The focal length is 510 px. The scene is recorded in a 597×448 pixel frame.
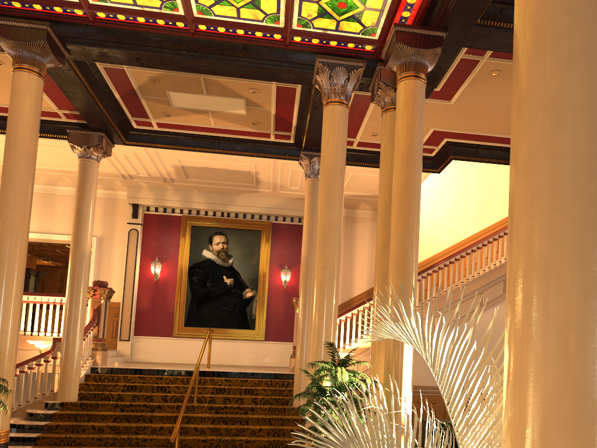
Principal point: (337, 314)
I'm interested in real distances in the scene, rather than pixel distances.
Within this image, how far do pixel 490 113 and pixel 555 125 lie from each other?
8454 millimetres

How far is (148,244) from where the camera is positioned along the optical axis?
14.2 metres

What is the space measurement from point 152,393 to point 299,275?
20.3 feet

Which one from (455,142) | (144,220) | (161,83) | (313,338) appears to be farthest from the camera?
(144,220)

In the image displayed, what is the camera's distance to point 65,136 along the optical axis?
9.80 metres

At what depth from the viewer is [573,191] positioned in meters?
1.08

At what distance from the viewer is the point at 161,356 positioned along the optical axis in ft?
46.1

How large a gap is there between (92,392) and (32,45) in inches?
226

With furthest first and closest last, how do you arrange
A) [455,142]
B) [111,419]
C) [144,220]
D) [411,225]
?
[144,220] > [455,142] > [111,419] > [411,225]

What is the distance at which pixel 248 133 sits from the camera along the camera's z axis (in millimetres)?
9906

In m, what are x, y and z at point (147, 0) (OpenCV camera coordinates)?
(-2.38, -3.82, 6.17)

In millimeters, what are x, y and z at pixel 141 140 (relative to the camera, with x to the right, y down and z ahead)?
(-3912, -3421, 9969)

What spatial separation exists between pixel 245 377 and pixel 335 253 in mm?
4845

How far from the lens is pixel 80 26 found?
661cm

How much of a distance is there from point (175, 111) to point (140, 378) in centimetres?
508

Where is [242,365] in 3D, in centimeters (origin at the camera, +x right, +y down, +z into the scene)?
(-268, 144, 1433)

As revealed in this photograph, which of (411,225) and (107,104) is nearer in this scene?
(411,225)

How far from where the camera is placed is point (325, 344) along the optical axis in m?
6.01

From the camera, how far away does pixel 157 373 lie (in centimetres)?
1038

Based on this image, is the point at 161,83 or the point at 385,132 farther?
the point at 161,83

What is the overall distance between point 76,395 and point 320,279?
5.54m

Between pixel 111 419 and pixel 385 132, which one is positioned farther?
pixel 111 419

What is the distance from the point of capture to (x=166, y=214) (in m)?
14.3
